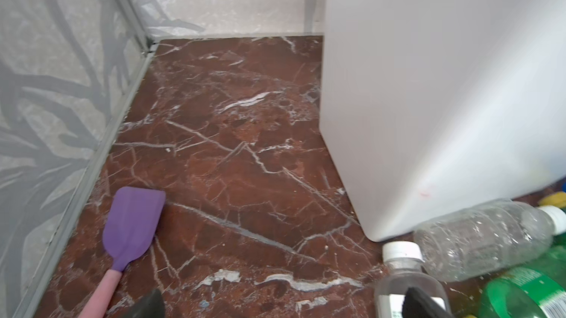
Which side of centre, left or right, is the only one the white cap @ x=560, y=220 is absent from?
(a) right
(b) left
b
Project the centers of the white cap @ x=560, y=220 and the white-capped bottle @ x=402, y=252 onto the image's horizontal axis. Which end of the resulting interval, left or right, comes from the white cap @ x=560, y=220?
(a) right
(b) left
a
